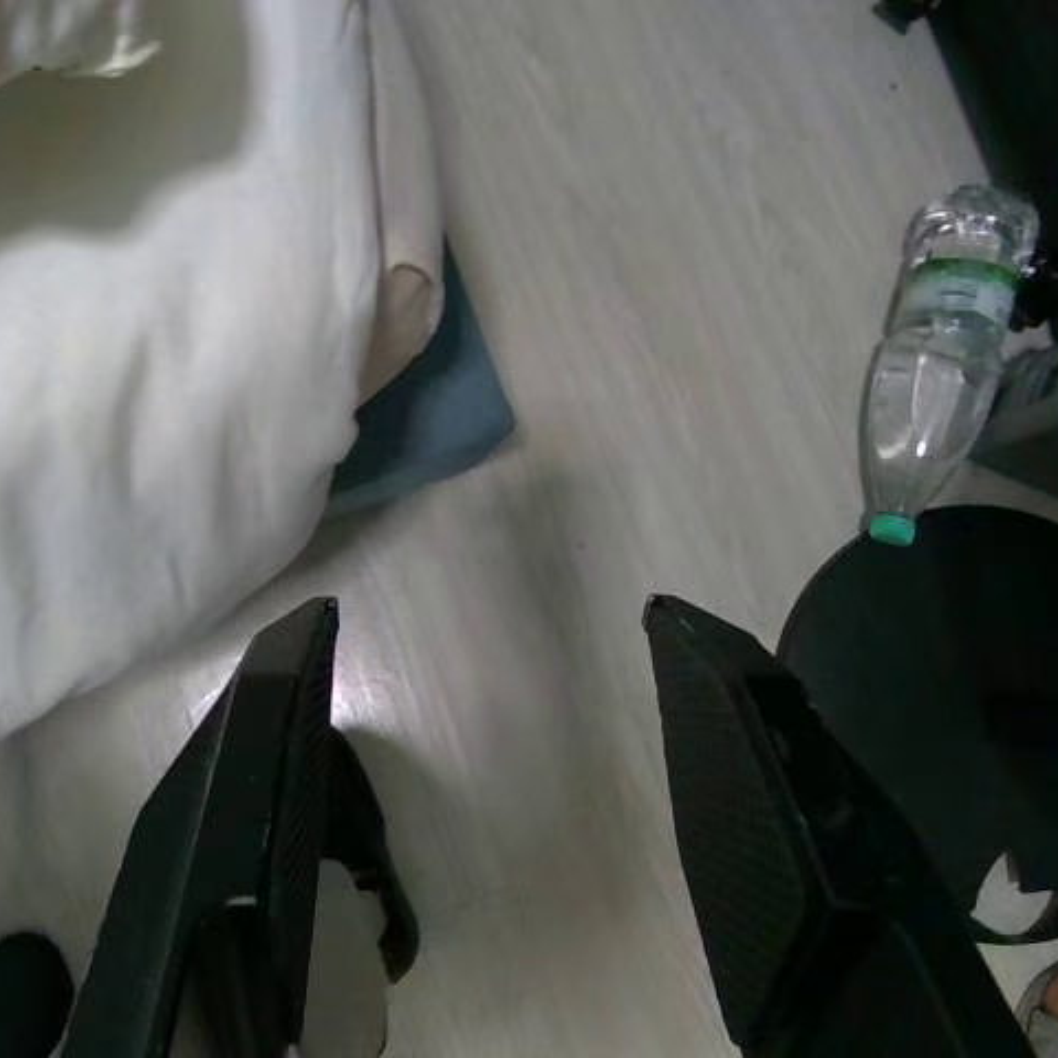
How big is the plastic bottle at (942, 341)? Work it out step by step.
Physical size ~ 24.8 cm
Opposite edges: (888, 543), (984, 188)
Apparent size = sqrt((984 - 888)**2 + (543 - 188)**2) = 368 px
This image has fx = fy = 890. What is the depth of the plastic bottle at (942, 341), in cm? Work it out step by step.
Distance = focal length * physical size / apparent size = 890 * 24.8 / 368 = 60.0 cm
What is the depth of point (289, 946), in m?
0.074
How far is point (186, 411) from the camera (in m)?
0.237
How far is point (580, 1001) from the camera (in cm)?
59.5
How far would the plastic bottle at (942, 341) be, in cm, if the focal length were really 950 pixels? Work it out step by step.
Distance = focal length * physical size / apparent size = 950 * 24.8 / 368 = 64.0 cm
